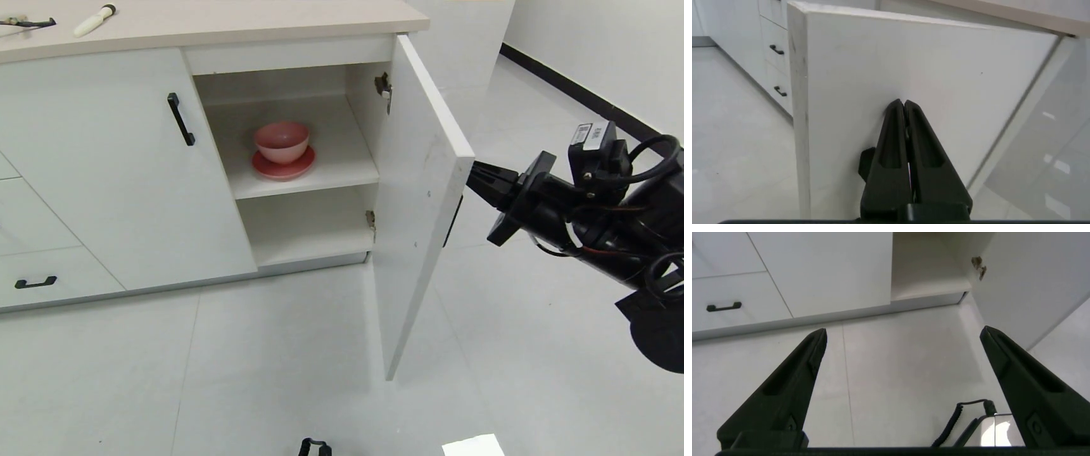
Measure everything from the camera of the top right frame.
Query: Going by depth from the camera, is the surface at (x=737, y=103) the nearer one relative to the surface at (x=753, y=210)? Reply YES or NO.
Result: NO
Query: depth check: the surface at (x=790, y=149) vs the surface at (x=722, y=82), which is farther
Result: The surface at (x=722, y=82)
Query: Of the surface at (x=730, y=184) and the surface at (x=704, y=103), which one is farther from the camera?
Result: The surface at (x=704, y=103)
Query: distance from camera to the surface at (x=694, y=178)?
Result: 79.1 cm
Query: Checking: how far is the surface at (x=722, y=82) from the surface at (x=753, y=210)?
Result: 118.0 cm
